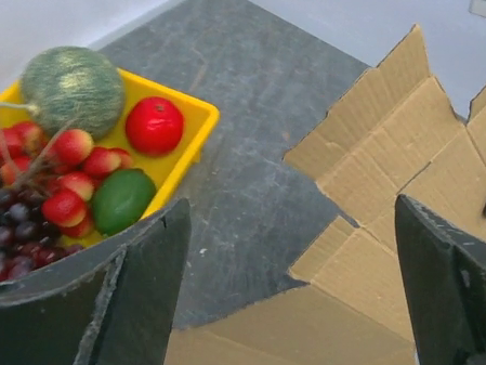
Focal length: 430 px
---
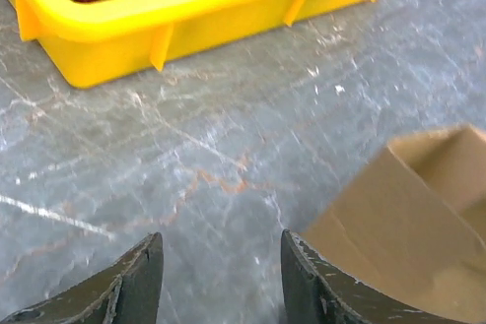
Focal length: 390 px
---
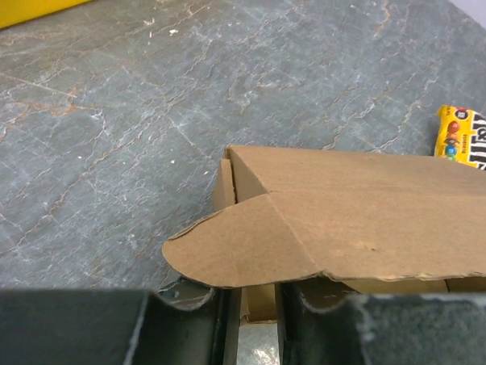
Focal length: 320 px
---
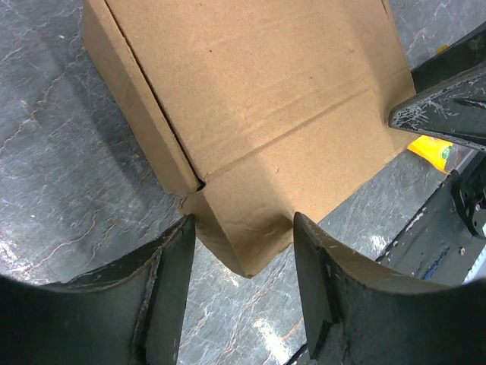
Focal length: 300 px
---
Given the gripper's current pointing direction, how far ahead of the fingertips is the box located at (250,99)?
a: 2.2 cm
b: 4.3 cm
b: 4.3 cm
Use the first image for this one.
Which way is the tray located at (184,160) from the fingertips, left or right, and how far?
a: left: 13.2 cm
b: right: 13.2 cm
a: left: 13.2 cm
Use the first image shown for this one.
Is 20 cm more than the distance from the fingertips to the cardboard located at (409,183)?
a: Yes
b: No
a: Yes
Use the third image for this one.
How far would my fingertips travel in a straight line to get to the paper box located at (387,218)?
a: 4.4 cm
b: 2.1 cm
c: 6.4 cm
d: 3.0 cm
c: 6.4 cm
